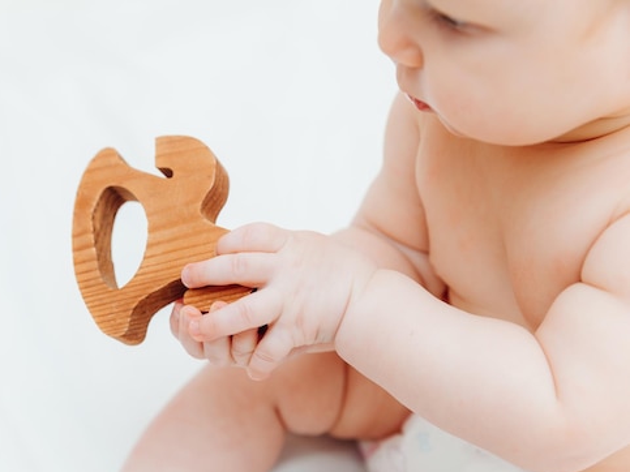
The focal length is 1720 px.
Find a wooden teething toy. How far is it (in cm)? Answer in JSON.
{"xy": [166, 232], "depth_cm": 76.8}
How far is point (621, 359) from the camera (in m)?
0.726
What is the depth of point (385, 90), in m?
1.157
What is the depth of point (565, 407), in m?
0.734
